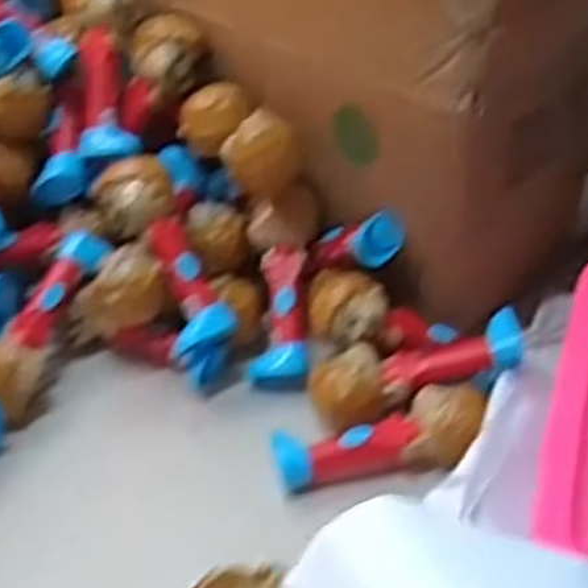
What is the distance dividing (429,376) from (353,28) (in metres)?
0.21

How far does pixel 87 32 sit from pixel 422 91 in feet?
0.72

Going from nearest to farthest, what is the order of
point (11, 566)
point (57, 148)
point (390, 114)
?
point (11, 566) → point (390, 114) → point (57, 148)

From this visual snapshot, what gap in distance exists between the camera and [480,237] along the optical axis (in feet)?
2.07

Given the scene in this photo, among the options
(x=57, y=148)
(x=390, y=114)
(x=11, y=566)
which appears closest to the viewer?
(x=11, y=566)

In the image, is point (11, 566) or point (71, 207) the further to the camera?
point (71, 207)

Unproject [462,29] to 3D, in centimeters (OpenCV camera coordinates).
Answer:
(8.8, -13.8, 54.0)

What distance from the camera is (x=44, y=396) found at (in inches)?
24.66

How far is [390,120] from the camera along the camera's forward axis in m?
0.61

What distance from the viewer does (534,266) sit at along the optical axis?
2.270 feet

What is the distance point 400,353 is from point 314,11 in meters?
0.21

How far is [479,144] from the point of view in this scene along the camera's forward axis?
1.936 feet

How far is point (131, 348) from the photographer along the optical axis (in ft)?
2.11

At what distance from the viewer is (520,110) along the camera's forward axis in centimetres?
62.9

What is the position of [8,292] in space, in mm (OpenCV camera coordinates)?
(-175, -1, 645)

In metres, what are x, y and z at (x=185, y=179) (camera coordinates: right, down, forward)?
(-0.070, -0.073, 0.673)

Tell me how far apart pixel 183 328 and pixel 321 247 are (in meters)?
0.10

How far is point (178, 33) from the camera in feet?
2.15

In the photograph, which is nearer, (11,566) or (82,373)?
(11,566)

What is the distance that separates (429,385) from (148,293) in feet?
0.59

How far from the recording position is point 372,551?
314 millimetres

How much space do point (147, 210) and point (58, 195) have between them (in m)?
0.07
